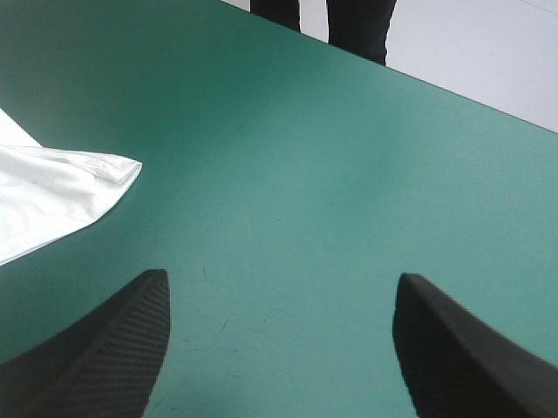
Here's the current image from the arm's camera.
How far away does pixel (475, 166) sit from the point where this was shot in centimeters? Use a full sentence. The range from the camera to pixel (475, 166) is 54.5 cm.
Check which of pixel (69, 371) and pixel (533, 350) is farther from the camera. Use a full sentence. From the camera's viewpoint, the farther of pixel (69, 371) and pixel (533, 350) is pixel (533, 350).
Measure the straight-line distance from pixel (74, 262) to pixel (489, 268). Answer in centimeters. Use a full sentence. The vector from pixel (74, 262) to pixel (489, 268) has a length of 43.4 cm.
